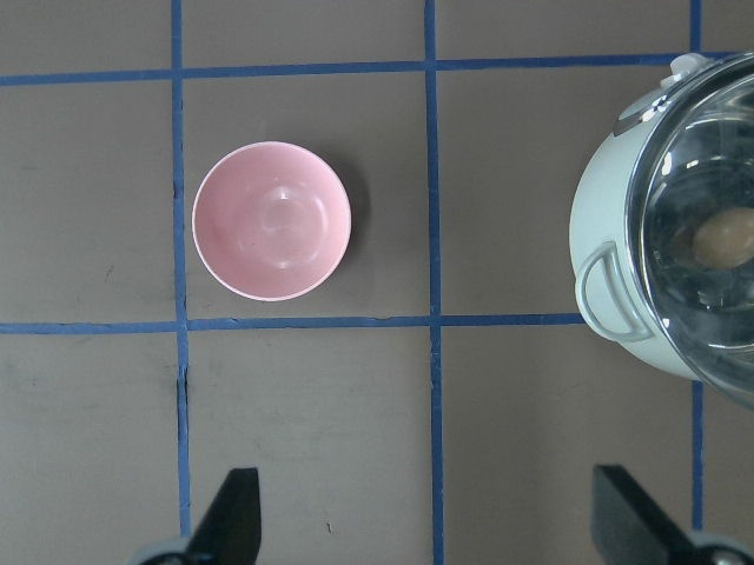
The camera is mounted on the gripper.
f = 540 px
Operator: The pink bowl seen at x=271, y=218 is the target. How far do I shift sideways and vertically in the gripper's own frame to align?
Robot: left 11.4 centimeters; up 8.2 centimeters
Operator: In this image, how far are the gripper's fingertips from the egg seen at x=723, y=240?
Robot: ~40.2 centimeters
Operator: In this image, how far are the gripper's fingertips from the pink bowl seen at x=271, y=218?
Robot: ~38.4 centimeters
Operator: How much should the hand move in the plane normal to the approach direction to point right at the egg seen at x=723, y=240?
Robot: right 26.9 centimeters; up 6.3 centimeters
